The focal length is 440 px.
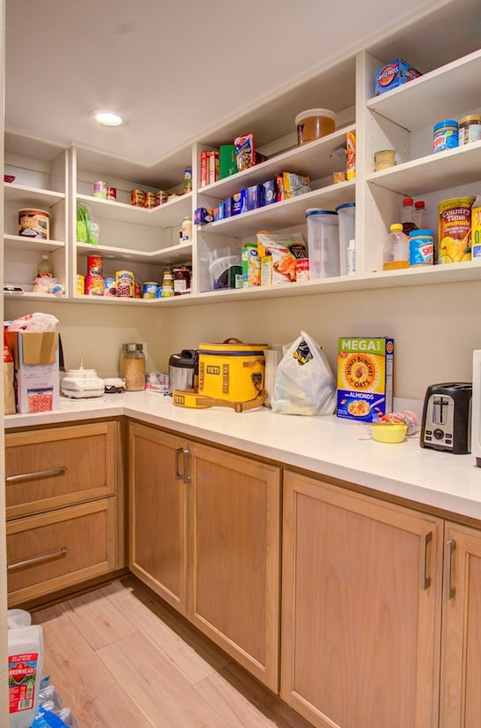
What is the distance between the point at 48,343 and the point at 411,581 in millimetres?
1716

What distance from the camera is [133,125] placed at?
6.86 ft

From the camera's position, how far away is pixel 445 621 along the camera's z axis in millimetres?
1007

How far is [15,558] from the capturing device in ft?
6.37

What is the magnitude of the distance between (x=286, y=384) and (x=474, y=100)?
1.24 meters

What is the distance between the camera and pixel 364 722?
3.89 ft

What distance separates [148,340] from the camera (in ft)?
9.94

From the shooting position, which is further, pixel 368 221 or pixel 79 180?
pixel 79 180

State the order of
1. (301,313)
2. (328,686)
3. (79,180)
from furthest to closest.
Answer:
(79,180) → (301,313) → (328,686)

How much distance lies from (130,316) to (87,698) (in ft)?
6.62

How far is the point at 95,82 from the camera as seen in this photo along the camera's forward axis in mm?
1727

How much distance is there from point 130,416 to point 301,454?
113 cm

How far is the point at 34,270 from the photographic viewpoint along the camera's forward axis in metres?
2.55

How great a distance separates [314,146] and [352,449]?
1154mm

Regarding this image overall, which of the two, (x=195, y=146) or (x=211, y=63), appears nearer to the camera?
(x=211, y=63)

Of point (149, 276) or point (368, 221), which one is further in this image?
point (149, 276)

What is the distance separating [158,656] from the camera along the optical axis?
176 cm

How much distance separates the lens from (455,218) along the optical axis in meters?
1.39

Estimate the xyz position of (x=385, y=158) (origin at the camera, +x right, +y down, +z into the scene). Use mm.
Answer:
(505, -715, 1496)

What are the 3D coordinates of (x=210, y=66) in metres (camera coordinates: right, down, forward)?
(-0.11, -1.12, 1.63)

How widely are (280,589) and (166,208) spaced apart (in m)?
2.10

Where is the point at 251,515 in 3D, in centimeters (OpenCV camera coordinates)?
(4, 51, 149)

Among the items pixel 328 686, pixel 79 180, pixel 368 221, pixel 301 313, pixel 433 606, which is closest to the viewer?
pixel 433 606
